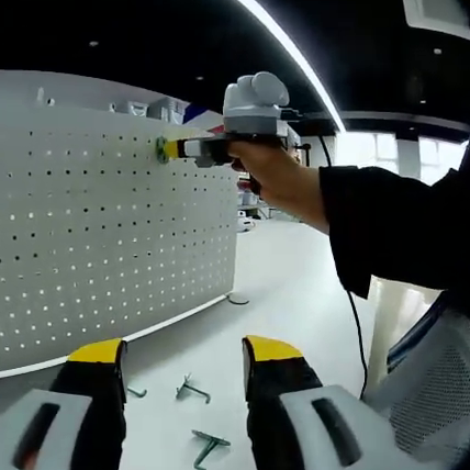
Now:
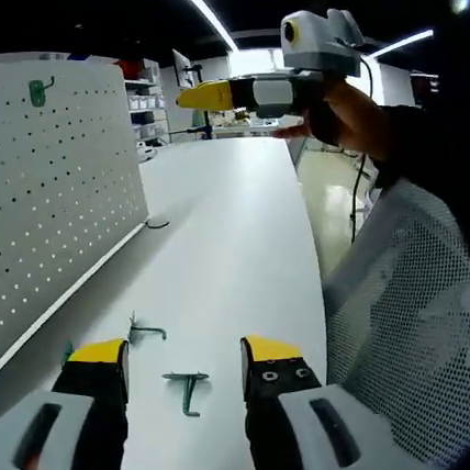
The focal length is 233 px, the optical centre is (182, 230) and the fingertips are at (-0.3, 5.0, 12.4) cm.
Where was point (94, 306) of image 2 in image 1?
[153, 357]
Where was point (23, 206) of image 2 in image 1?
[110, 236]
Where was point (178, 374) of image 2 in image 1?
[205, 434]
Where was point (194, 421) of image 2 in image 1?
out of view
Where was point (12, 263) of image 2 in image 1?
[83, 281]
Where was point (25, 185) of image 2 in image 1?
[118, 217]
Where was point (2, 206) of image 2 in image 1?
[91, 228]
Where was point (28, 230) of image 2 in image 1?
[107, 258]
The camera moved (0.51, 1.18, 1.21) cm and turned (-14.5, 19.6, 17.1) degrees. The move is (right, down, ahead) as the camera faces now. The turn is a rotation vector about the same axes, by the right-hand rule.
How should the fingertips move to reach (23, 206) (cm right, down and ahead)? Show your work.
In image 1: (110, 236)
Lens distortion: too large to triangulate
Depth ≈ 25.7 cm
Right of the camera ≈ -21.2 cm
Down from the camera ≈ -3.1 cm
From the fingertips = (right, down, depth) - fingertips = (-21.2, -3.1, 25.7) - (-0.3, 5.0, 12.4) = (-20.9, -8.1, 13.3) cm
Would the fingertips close on that exact spot? no
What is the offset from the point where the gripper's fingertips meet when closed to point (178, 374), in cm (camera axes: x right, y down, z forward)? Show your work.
In image 1: (205, 434)
Lens distortion: too large to triangulate
Depth ≈ 18.8 cm
Right of the camera ≈ -0.3 cm
Down from the camera ≈ 13.5 cm
From the fingertips = (right, down, depth) - fingertips = (-0.3, 13.5, 18.8) - (-0.3, 5.0, 12.4) = (0.0, 8.5, 6.4) cm
Would the fingertips close on that exact spot? no
